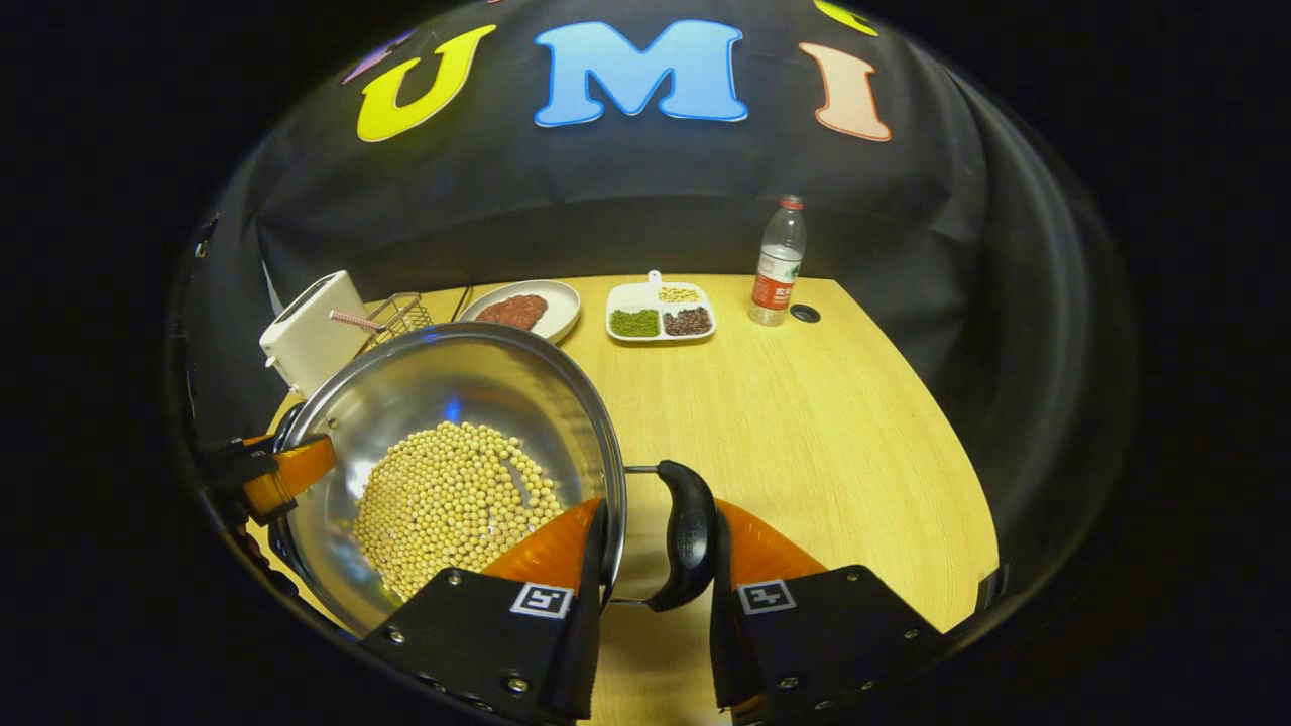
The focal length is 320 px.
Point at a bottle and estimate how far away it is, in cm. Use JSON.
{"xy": [787, 228], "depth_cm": 36.6}
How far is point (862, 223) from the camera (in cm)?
47.3
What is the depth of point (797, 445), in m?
0.306
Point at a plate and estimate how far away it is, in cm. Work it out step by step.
Position in the image: (633, 298)
Opposite edges: (606, 308), (710, 303)
Apparent size = √((710 − 606)² + (308 − 303)²) = 104 px
True size ≈ 16.2 cm
Distance from the camera = focal length × true size ÷ apparent size = 320 × 16.2 ÷ 104 = 49.8 cm
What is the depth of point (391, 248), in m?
0.509
